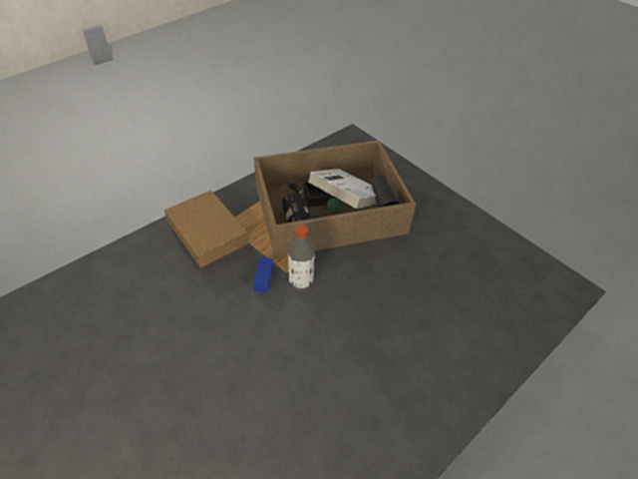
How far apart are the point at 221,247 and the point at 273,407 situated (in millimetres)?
455

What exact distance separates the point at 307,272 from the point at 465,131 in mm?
1994

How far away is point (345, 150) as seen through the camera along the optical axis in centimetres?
144.4

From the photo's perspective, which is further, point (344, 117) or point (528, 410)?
point (344, 117)

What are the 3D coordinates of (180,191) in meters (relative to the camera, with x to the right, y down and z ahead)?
(-0.701, -0.245, 2.343)

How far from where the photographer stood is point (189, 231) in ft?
4.173

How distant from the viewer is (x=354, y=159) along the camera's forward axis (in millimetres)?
1481

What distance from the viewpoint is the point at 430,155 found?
8.560 ft

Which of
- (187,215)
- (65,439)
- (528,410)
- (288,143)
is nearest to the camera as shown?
(65,439)

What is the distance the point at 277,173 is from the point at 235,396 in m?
0.698

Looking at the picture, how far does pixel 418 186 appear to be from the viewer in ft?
4.939

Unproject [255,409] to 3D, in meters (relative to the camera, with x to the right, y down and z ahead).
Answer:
(-0.137, 0.368, 1.000)

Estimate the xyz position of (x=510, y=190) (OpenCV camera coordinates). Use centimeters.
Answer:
(101.1, -26.0, 243.3)

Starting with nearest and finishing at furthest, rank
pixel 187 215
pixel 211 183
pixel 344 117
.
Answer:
pixel 187 215
pixel 211 183
pixel 344 117

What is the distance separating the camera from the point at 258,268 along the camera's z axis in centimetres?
121.9

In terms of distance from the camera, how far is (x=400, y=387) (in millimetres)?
1044

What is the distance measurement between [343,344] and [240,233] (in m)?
0.418

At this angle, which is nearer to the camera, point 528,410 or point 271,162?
point 271,162

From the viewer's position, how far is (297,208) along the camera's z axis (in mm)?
1315

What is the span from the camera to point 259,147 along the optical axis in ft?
8.548

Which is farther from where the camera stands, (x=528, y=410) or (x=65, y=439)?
(x=528, y=410)

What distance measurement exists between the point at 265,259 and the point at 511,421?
107.2 centimetres

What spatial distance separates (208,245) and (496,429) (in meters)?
1.168
